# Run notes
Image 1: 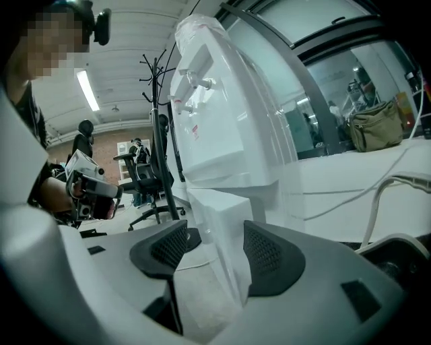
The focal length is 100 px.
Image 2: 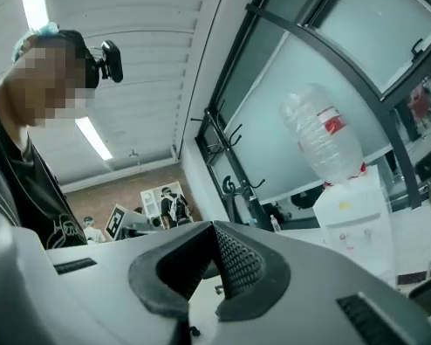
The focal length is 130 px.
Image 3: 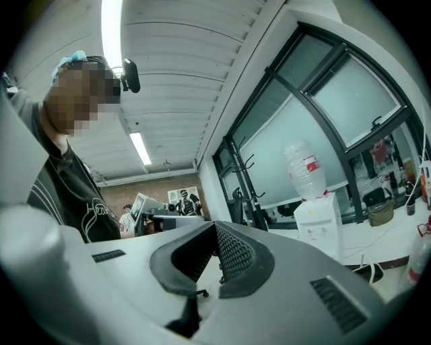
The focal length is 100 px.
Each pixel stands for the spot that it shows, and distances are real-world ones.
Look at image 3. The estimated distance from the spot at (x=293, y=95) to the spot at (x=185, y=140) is 99.2 inches.
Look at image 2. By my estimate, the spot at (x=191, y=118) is 93.4 inches from the camera.
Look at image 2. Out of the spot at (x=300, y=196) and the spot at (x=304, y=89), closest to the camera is the spot at (x=304, y=89).
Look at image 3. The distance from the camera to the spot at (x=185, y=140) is 104.6 inches.
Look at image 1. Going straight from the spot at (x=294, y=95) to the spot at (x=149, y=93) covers 128.4 inches.
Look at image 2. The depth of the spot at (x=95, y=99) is 51.6 inches.
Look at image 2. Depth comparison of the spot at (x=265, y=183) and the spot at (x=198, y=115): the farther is the spot at (x=198, y=115).
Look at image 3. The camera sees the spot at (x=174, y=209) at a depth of 9.4 inches.
